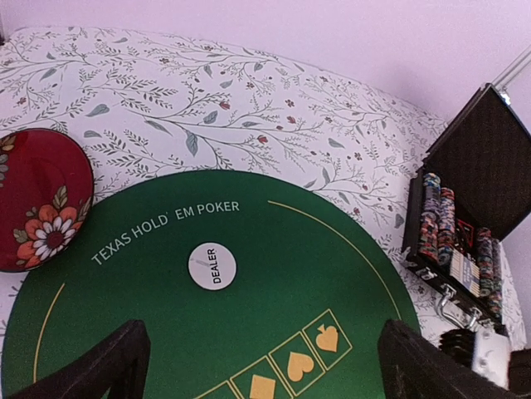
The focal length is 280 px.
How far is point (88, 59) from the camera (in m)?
0.33
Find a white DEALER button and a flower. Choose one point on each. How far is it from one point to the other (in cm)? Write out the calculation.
White DEALER button: pixel (212, 265), depth ≈ 26.4 cm
Flower: pixel (55, 235), depth ≈ 21.1 cm
Difference across the image ≈ 14.6 cm
Depth difference = 26.4 - 21.1 = 5.3 cm
Total distance = √(difference across the image² + depth difference²) = √(14.6² + 5.3²) = 15.5 cm
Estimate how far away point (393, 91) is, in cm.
62.8
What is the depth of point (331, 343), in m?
0.27
